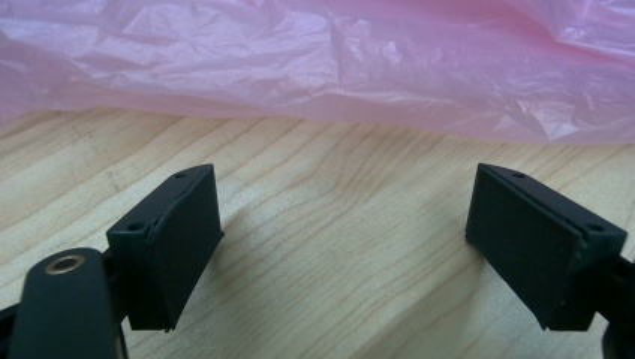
Q1. How far into the scene is point (595, 18), counting from the camera?
A1. 15.2 centimeters

Q2. Estimate the distance that separates point (217, 148) and point (526, 35).
A2. 14.6 centimeters

Q3. What's the camera depth reading for point (99, 269)?
A3. 5.7 centimeters

Q4. I wonder if point (526, 35) is further away from the camera than point (626, 127). Answer yes or no.
A4. yes

Q5. What distance is point (223, 145) from the camera at?
A5. 12.7 centimeters

Q6. depth from camera for point (217, 148)
A6. 12.7 centimeters

Q7. Estimate depth: point (228, 189).
A7. 11.9 centimeters

